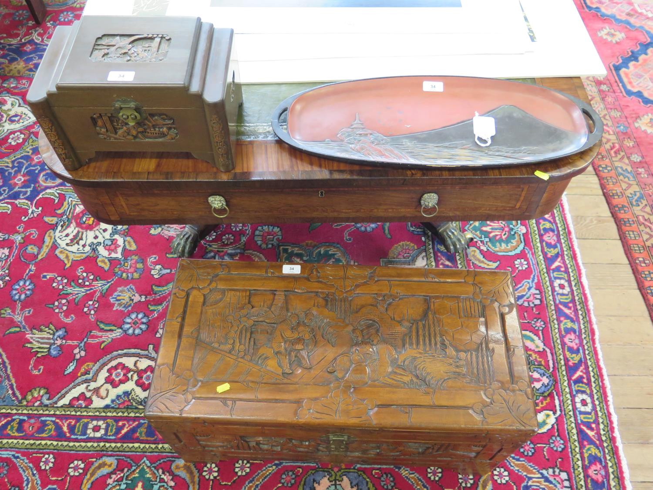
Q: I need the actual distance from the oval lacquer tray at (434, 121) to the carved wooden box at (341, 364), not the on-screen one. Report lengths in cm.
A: Around 50.3 centimeters, point to point.
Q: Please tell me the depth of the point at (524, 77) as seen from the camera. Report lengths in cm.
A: About 124.3 centimeters.
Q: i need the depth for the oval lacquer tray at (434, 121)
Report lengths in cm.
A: Maybe 119.5 centimeters.
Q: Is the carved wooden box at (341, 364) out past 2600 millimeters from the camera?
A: no
